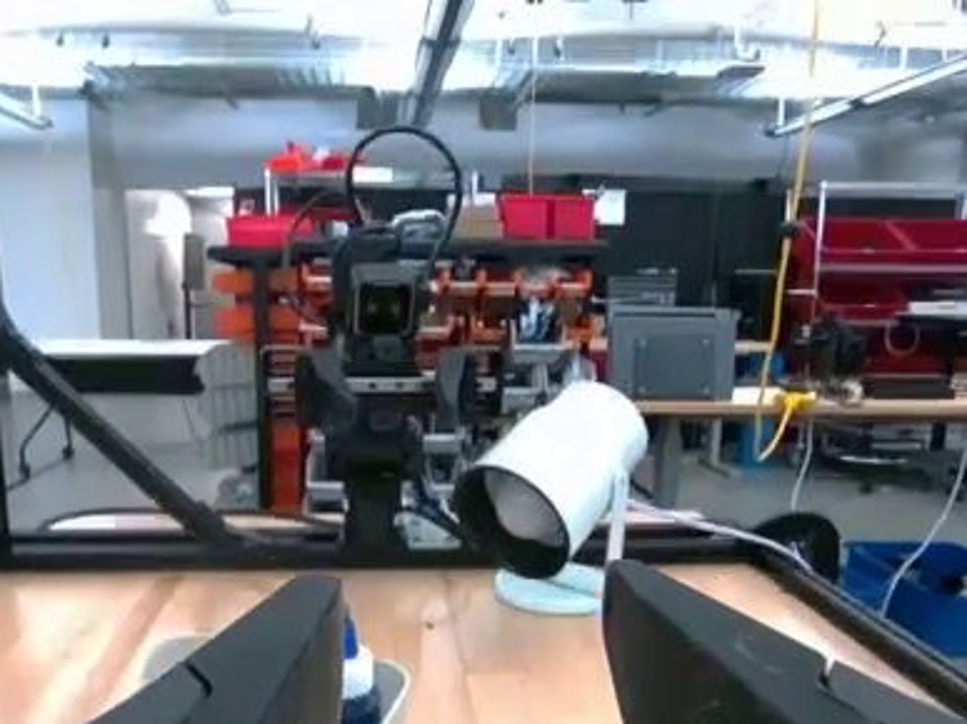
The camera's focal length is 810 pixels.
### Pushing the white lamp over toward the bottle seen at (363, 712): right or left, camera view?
Left.

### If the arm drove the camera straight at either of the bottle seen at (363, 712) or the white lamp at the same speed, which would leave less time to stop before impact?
The bottle.

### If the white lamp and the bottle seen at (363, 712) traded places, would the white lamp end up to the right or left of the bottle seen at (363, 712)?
Left.

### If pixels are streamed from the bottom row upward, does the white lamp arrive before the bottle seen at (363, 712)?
No.

